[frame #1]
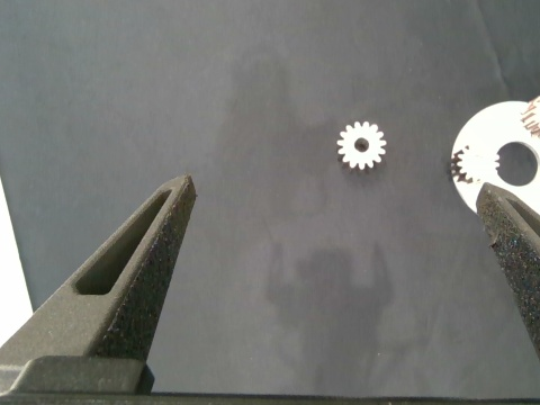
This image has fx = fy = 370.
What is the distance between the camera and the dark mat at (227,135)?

16.5 inches

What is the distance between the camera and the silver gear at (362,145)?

15.6 inches

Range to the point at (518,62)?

15.4 inches

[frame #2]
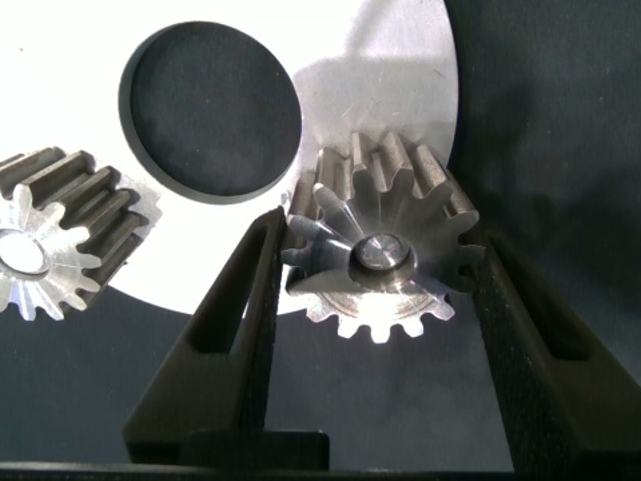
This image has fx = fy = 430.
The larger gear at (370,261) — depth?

4.2 inches

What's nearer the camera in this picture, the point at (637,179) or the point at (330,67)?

the point at (330,67)

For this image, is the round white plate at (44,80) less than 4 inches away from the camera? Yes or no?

no

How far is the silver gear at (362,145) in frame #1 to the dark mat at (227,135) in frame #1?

6.0 inches

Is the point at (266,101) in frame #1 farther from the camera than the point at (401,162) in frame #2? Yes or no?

yes

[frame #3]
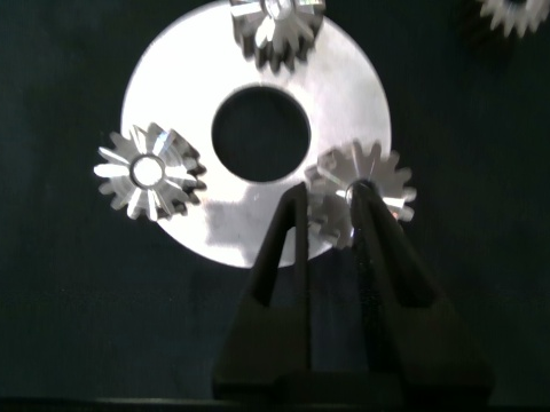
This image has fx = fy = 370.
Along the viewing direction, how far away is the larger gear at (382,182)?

5.5 inches

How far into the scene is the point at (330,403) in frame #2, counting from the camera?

7.4 inches

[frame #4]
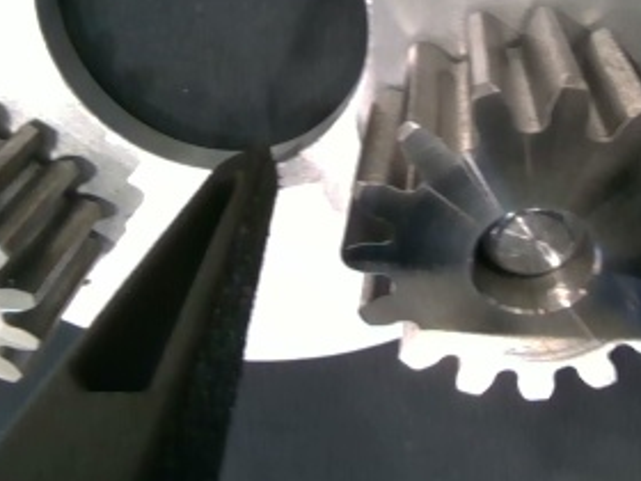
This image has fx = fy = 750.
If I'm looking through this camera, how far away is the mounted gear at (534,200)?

3.7 inches

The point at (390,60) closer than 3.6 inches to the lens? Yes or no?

no

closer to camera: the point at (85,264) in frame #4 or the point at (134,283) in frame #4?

the point at (134,283) in frame #4

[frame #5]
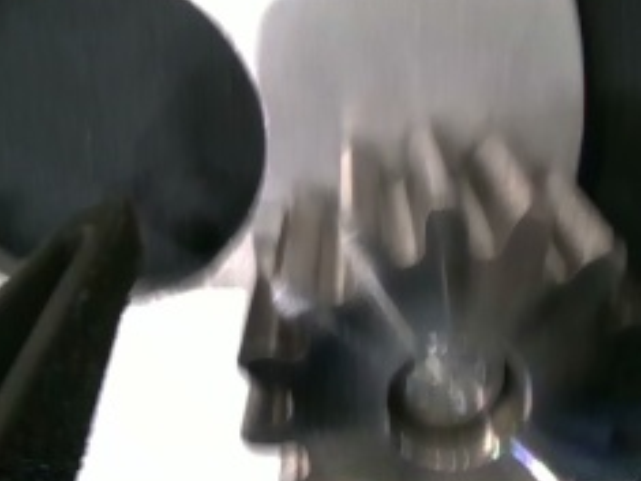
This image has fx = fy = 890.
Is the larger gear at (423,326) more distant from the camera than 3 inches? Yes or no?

yes

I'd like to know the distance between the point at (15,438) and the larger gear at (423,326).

1.7 inches

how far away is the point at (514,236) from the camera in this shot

3.8 inches

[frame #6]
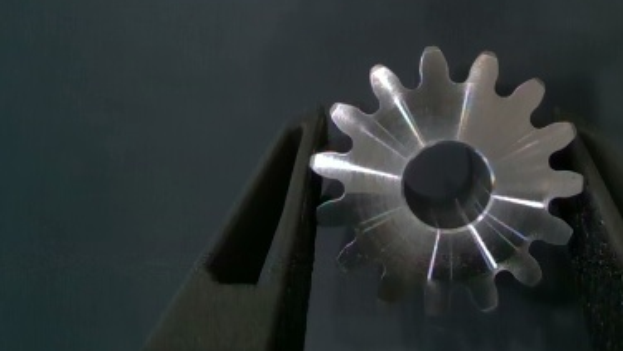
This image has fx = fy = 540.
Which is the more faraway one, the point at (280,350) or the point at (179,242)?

the point at (179,242)

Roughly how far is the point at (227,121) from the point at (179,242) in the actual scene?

1.9 inches

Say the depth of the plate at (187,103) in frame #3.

7.4 inches

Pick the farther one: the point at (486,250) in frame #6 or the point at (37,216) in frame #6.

the point at (37,216) in frame #6

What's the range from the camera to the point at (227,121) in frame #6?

7.9 inches

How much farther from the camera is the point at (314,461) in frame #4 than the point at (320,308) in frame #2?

2.8 inches

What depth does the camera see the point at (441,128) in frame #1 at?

15.5 inches

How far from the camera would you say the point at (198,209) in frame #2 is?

5.4 inches

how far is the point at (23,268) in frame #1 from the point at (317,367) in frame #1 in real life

13.5 inches

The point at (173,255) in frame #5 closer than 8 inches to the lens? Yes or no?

yes

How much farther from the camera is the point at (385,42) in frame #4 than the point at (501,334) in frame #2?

1.0 inches

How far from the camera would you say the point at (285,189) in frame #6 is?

3.9 inches

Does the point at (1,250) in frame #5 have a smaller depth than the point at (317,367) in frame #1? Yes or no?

yes

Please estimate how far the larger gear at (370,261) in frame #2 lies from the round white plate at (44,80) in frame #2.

4.0 inches

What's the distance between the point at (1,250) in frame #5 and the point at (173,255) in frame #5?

1.1 inches

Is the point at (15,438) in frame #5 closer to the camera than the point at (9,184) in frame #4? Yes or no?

yes

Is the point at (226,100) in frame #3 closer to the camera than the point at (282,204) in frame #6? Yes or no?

no

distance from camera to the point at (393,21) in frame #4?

4.6 inches

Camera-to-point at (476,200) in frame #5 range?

4.3 inches

